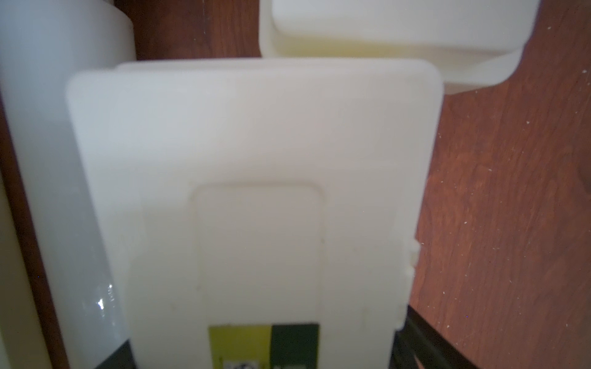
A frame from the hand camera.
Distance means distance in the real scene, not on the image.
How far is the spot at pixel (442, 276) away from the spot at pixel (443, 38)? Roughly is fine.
19 centimetres
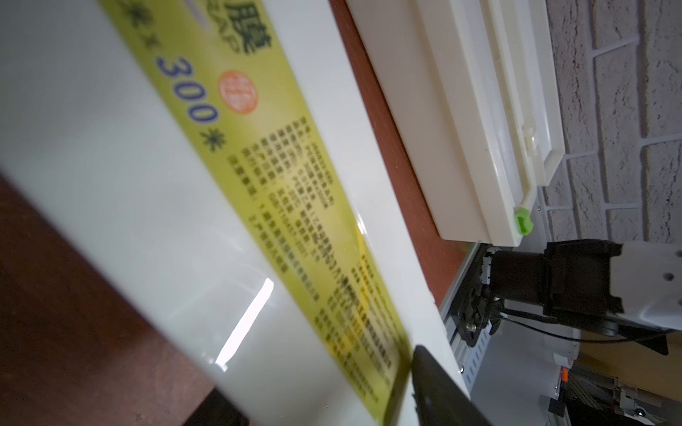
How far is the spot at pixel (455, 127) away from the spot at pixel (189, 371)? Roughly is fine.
23 centimetres
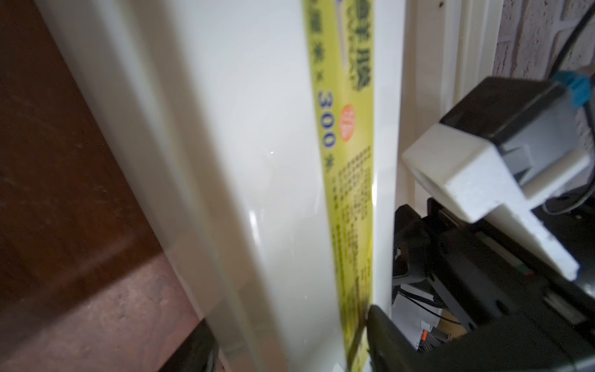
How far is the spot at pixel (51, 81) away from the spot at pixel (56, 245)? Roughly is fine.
5 centimetres
